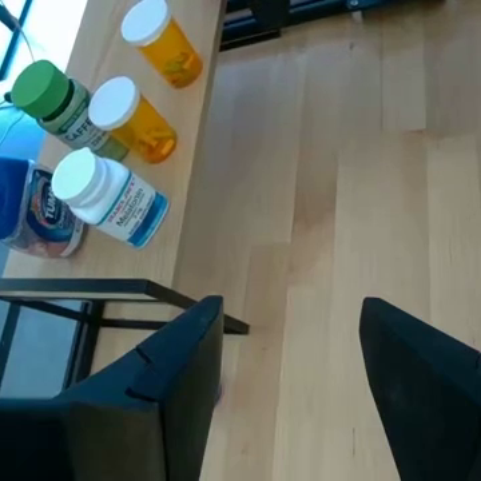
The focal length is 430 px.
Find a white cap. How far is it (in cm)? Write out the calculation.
Pixel: (115, 98)
Endpoints: (93, 123), (133, 83)
Size in pixels = √((133 - 93)² + (123 - 83)²) = 57 px
Real size ≈ 4.3 cm
Depth = focal length × real size / size in pixels = 430 × 4.3 / 57 = 32.4 cm
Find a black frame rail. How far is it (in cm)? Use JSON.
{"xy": [27, 293], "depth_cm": 35.2}
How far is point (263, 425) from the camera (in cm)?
41.1
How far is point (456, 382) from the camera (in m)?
0.064
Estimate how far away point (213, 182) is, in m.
0.535
